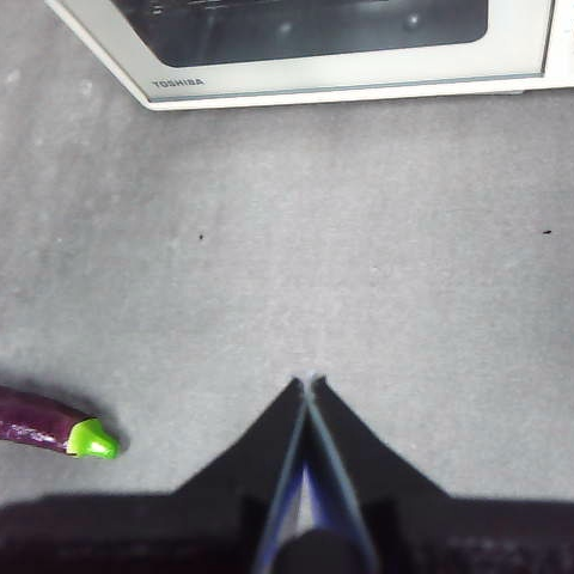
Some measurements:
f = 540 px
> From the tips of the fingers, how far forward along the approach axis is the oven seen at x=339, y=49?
0.271 meters.
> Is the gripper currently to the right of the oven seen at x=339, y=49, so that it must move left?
No.
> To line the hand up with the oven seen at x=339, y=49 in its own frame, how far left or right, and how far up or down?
0.018 meters right; 0.088 meters up.
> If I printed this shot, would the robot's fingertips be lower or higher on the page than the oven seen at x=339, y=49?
Lower.
